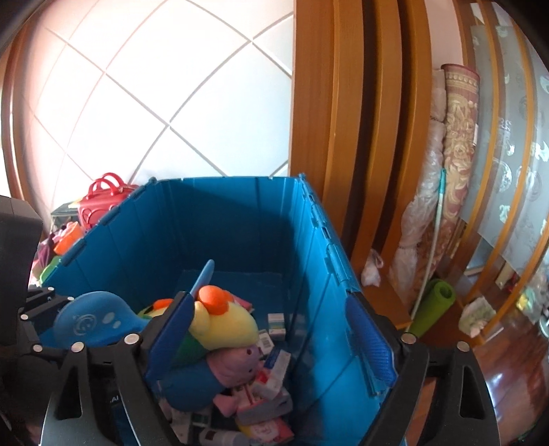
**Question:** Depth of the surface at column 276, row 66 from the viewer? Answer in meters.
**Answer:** 0.573 meters.

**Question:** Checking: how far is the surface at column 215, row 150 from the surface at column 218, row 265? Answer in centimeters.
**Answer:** 38.9 centimeters.

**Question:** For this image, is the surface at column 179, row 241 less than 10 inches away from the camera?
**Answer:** No.

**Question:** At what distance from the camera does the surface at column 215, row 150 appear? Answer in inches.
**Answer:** 27.6 inches.

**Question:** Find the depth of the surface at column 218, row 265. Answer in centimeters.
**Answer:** 61.1 centimeters.

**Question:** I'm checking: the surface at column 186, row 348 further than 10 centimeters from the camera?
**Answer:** Yes.

